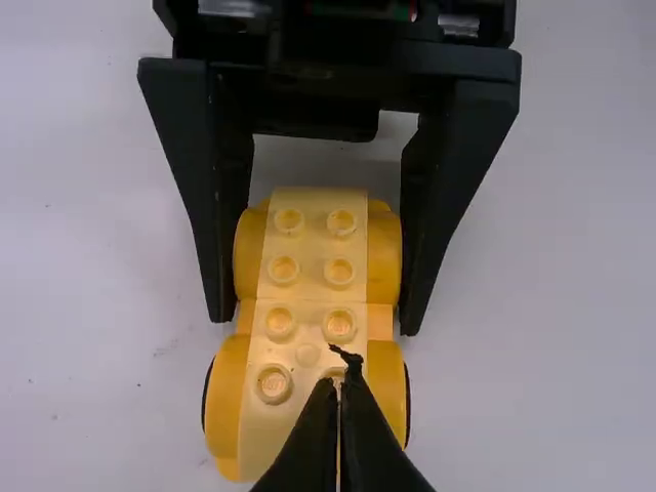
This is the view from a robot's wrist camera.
(1) What's the distance to the point at (392, 366) from the camera position? A rough figure will do.
Solution: About 11 cm.
(2) What's the camera's distance to the point at (199, 169)? A rough figure will do.
Solution: About 11 cm.
(3) What distance is the point at (557, 387) from the camera at? A rough figure will do.
Solution: About 14 cm.
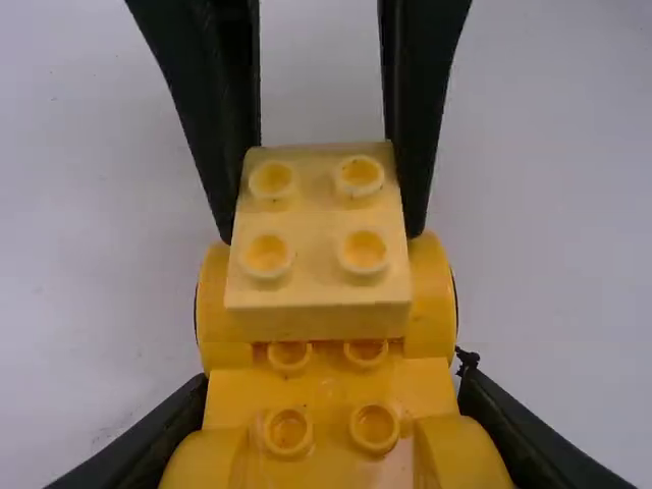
(4) What's the distance to the point at (437, 66) from the camera position? A rough figure will do.
Solution: About 7 cm.
(5) What's the camera's distance to the point at (404, 63)? A rough figure will do.
Solution: About 7 cm.
(6) What distance is the point at (469, 42) from the camera at? A rough figure will do.
Solution: About 21 cm.
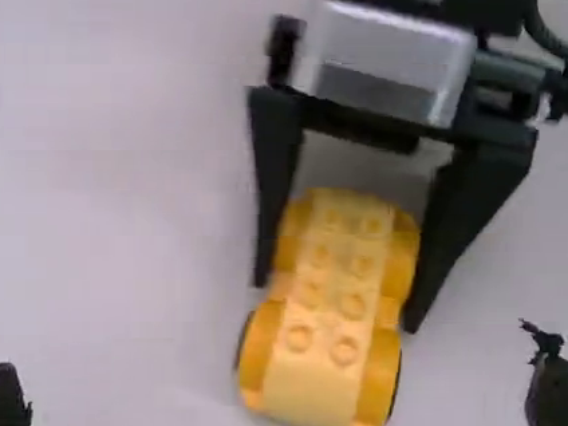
(7) What's the distance to the point at (537, 425) from the camera position? A rough figure will do.
Solution: About 9 cm.
(8) What's the camera's distance to the point at (148, 77)? A rough figure will do.
Solution: About 33 cm.
(9) What distance is the point at (432, 154) from the camera at? A rough figure will do.
Solution: About 28 cm.
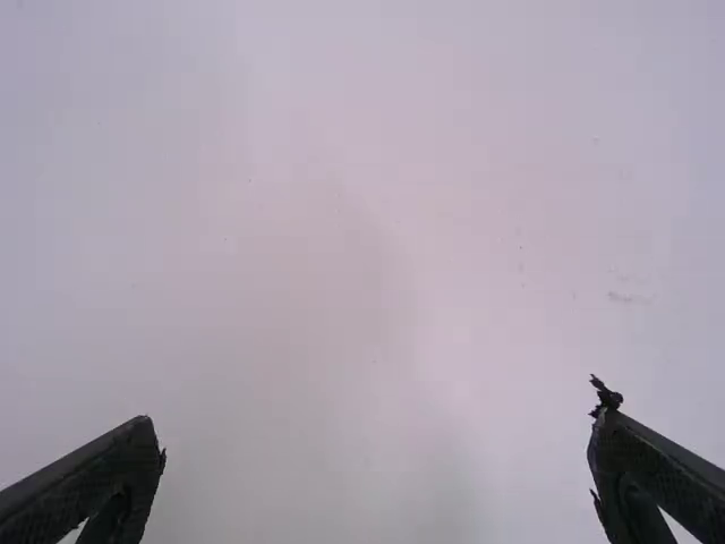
(10) What's the distance to the point at (282, 515) from the camera position? A rough figure will do.
Solution: About 14 cm.
(11) What's the camera's distance to the point at (615, 75)? A rough figure will do.
Solution: About 23 cm.
(12) What distance is the point at (192, 510) from the camera at? A rough figure will do.
Solution: About 14 cm.
